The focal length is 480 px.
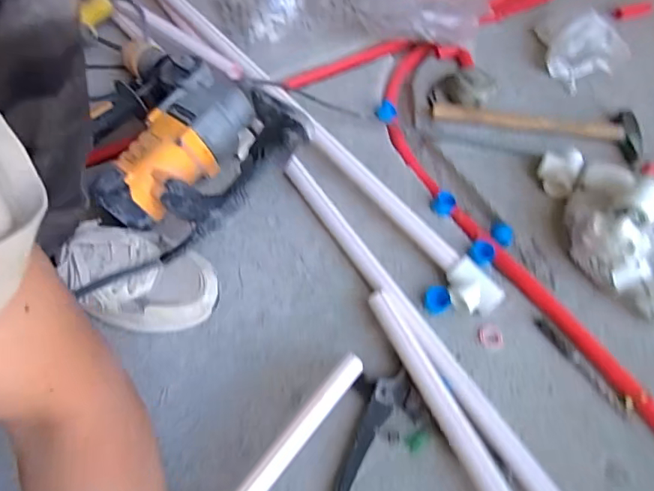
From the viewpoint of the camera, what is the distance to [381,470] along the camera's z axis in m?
0.48

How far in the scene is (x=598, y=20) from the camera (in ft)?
2.55

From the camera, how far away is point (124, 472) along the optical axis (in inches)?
12.00

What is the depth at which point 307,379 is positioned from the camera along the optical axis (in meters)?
0.52

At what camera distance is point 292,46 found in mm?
834

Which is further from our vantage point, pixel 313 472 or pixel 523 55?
pixel 523 55

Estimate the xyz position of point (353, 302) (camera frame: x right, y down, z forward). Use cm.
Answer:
(3.3, 7.0, 57.9)

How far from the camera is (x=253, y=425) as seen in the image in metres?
0.50

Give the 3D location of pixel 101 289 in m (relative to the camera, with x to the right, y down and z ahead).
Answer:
(-0.231, 0.045, 0.490)

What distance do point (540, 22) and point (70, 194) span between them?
88.4cm

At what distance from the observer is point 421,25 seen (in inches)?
31.04

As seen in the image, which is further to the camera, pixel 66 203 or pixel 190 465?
pixel 190 465

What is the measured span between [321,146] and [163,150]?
0.20 metres

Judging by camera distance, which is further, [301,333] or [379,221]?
[379,221]

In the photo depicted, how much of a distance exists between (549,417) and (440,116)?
443mm

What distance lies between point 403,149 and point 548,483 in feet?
1.48

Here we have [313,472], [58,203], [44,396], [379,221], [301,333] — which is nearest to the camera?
[44,396]

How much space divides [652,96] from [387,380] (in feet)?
2.20

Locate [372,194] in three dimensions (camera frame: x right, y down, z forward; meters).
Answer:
(0.059, -0.066, 0.621)

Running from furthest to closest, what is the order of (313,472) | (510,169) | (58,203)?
(510,169)
(313,472)
(58,203)

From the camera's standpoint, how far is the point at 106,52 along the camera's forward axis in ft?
2.56

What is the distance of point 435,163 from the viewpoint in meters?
0.71

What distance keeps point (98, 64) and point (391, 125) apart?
48.7 cm
